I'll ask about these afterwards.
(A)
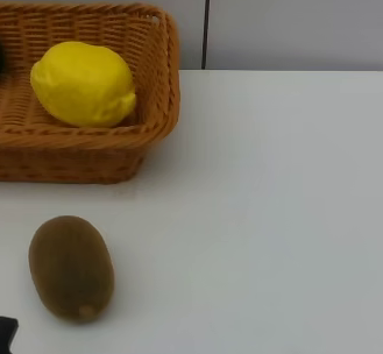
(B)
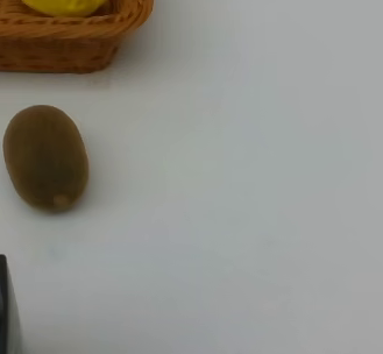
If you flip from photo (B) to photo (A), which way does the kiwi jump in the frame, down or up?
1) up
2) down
2) down
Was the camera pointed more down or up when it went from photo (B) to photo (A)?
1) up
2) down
1) up
